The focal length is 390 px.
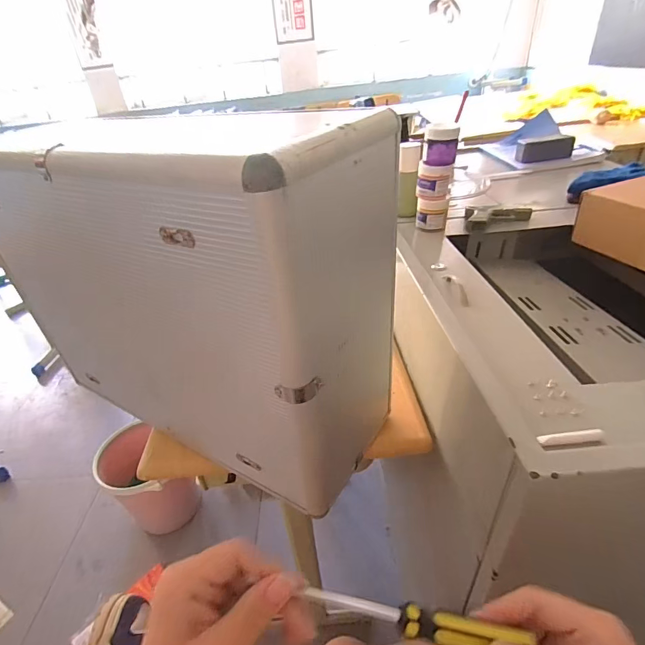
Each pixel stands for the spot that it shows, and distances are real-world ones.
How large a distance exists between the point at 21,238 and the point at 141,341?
214mm

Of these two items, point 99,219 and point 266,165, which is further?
point 99,219

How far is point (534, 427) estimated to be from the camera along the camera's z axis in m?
0.340

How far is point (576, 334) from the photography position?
556mm

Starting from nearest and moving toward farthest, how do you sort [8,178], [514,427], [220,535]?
[514,427] → [8,178] → [220,535]

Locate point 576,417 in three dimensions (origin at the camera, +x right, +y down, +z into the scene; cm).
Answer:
(22.6, 8.6, 35.2)

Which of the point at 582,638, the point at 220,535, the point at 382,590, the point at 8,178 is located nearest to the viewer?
the point at 582,638

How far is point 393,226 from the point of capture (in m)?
0.387

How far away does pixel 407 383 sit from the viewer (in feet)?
1.991

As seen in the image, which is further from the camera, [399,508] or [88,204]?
[399,508]

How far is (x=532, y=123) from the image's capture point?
1150 millimetres

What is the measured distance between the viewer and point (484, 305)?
0.519 meters

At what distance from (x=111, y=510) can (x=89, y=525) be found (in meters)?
0.068

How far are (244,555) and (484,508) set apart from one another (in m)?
0.269

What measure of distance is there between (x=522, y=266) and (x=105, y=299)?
739 millimetres

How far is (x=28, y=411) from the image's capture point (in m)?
1.536

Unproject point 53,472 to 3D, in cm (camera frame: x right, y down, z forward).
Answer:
(-99.6, 55.5, 138.3)

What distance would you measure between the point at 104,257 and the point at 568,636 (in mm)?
647

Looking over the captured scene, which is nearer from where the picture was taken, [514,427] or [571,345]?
[514,427]

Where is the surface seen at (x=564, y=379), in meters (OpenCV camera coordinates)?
(0.240, 0.057, 0.394)

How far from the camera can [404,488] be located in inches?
40.89

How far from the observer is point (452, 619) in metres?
0.225

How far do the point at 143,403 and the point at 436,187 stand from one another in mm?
617
